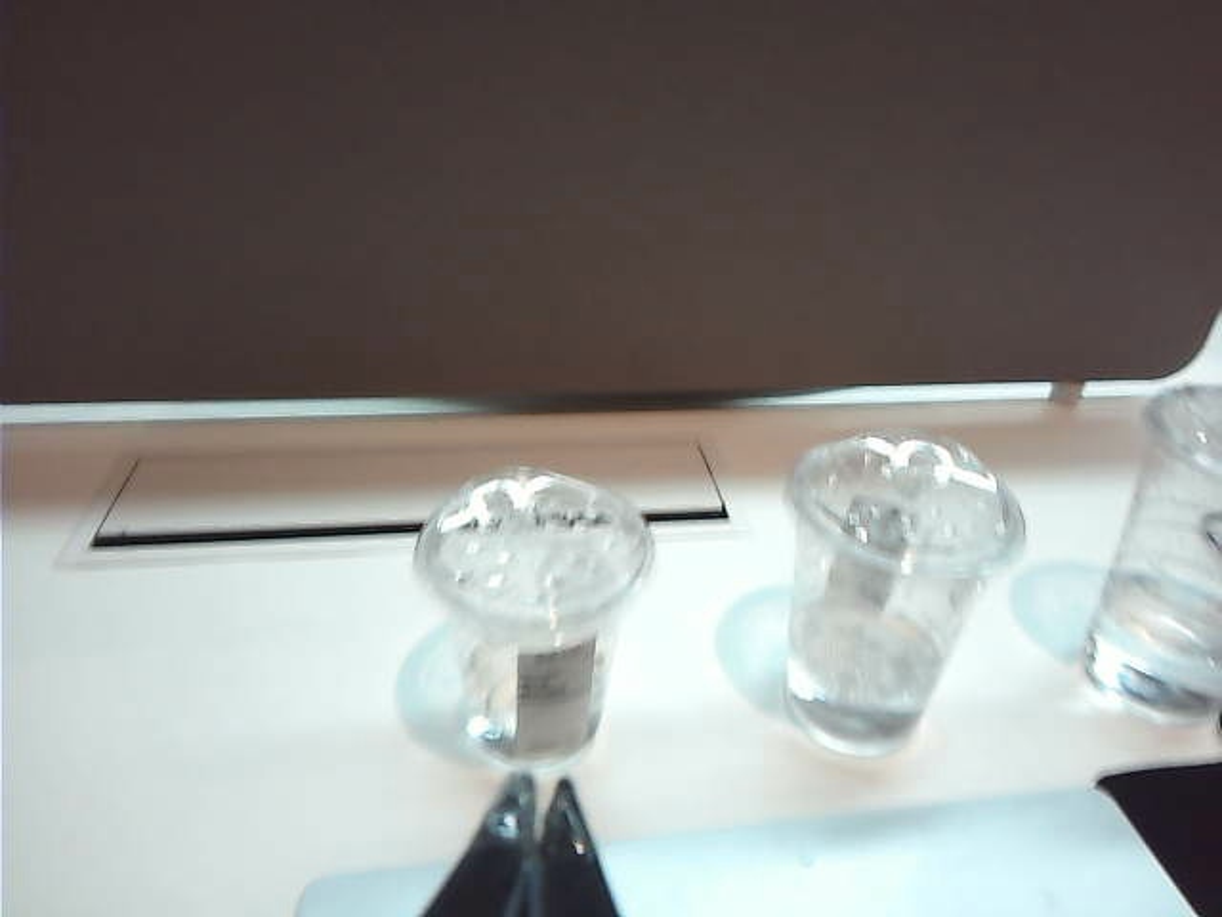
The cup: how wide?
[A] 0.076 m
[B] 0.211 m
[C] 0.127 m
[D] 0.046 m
[A] 0.076 m
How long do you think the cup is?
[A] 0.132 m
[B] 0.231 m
[A] 0.132 m
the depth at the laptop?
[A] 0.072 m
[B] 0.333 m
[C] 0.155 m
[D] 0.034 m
[B] 0.333 m
